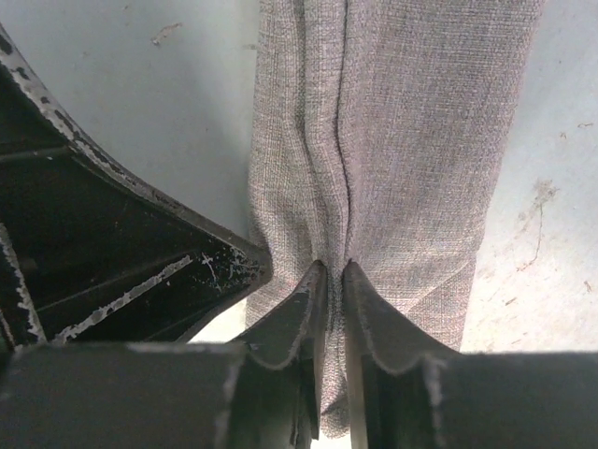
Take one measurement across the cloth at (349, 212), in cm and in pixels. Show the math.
Real size ≈ 8.5 cm
Endpoints: (252, 206), (483, 221)
Apparent size = √((483 - 252)² + (221 - 206)²) = 231 px
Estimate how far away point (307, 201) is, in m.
0.14
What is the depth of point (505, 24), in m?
0.13
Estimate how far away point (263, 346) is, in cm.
7.5
